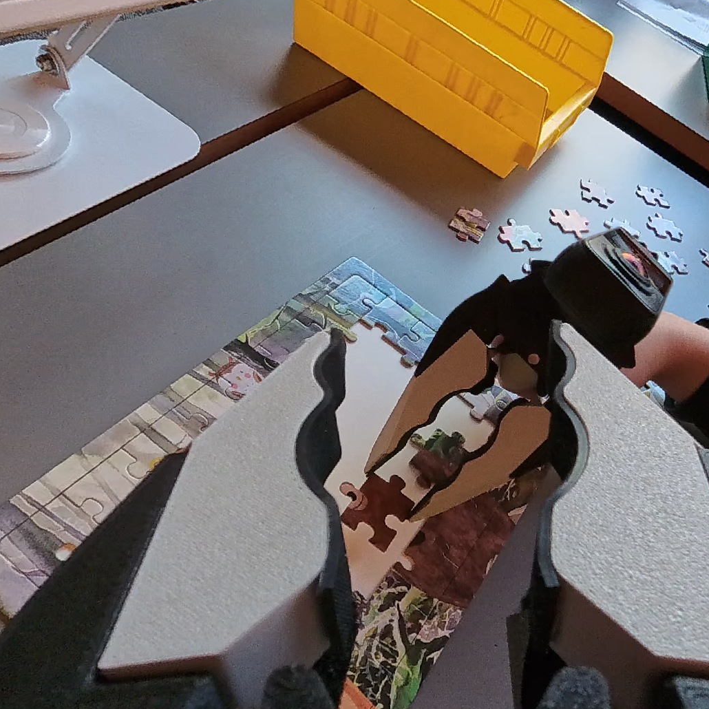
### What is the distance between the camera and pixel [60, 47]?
45.8 cm

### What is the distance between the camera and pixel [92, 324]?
36.8 cm

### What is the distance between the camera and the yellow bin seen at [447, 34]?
50.0 cm

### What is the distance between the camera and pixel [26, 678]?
6.7 cm

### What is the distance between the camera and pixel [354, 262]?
44.4 cm

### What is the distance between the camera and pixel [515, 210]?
53.1 cm

